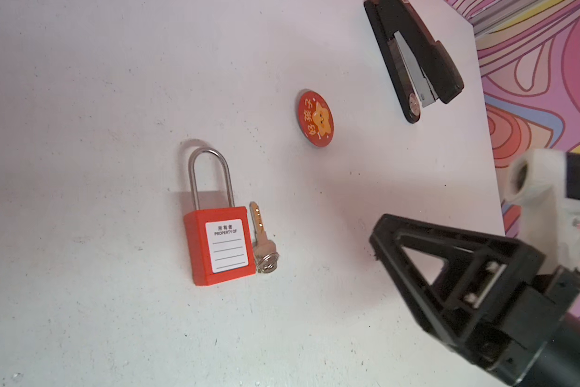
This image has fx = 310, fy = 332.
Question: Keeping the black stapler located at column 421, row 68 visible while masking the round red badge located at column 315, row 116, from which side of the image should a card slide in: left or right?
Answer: left

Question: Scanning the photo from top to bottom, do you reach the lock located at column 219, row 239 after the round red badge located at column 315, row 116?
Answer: yes

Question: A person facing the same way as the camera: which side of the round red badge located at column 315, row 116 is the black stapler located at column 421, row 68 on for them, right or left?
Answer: right

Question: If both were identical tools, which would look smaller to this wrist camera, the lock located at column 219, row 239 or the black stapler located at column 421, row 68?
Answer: the black stapler

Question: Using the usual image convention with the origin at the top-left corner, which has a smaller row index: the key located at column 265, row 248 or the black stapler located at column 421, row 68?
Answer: the black stapler

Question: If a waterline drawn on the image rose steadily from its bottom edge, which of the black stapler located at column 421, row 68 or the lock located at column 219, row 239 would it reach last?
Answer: the black stapler

